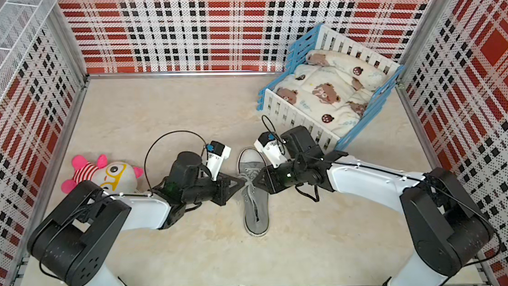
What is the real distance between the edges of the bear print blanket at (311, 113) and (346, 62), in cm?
20.6
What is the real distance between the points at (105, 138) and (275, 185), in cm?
57.8
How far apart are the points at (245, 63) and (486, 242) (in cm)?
93.1
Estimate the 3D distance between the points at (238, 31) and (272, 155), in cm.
50.5
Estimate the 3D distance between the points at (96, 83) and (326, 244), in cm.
94.1
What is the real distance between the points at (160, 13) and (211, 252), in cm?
74.1
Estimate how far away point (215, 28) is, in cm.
114.1
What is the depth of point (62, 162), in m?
1.015
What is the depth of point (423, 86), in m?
1.146
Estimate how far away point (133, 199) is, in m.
0.577
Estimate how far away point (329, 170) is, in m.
0.652
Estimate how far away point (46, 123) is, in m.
1.050
